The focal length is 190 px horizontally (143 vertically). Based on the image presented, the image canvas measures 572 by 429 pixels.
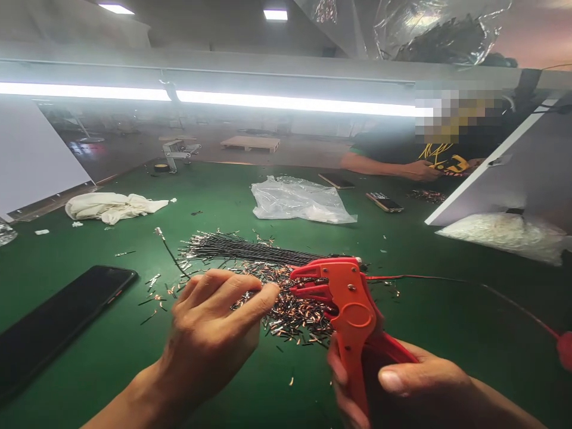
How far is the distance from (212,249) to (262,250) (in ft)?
0.32

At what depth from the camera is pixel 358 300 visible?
6.70 inches

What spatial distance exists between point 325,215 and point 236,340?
384mm

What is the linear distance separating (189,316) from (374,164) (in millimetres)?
900

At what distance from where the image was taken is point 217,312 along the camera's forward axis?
132mm

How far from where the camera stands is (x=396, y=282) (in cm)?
33.7

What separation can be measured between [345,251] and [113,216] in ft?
1.70

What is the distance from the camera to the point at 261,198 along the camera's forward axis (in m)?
0.50

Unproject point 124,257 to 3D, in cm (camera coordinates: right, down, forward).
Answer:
(-29.5, 10.4, 32.7)

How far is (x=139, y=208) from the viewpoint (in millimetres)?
424

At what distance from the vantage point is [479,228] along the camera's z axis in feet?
1.43

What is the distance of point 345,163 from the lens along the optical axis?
34.71 inches

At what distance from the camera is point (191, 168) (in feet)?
2.46

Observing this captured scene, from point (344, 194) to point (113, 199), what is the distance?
634mm

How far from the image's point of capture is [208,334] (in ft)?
0.39

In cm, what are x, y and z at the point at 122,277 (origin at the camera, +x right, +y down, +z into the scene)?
(-25.2, 12.9, 27.6)

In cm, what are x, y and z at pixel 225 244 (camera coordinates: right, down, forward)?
(-11.9, 7.8, 36.6)

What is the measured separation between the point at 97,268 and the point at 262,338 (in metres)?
0.29
